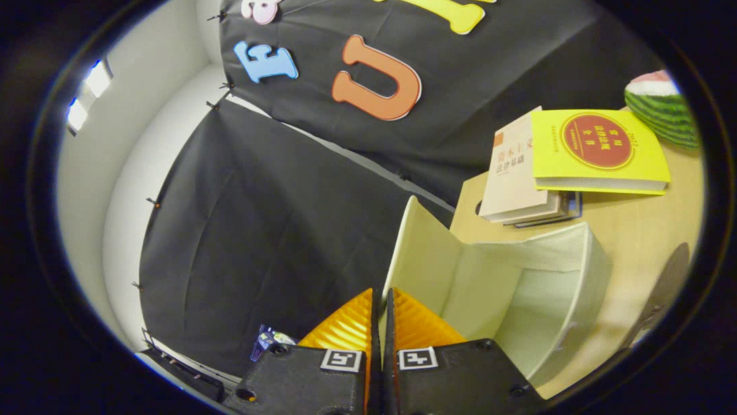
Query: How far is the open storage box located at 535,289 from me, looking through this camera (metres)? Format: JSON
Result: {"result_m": 0.256}
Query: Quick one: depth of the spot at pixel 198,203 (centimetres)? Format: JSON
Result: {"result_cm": 78.9}
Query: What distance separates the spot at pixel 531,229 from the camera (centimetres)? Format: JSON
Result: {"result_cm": 38.5}
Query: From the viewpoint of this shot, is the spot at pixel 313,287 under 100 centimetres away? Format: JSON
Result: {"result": true}
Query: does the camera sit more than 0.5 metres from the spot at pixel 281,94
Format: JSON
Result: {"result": true}
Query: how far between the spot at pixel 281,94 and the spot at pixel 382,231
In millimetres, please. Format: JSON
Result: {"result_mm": 849}
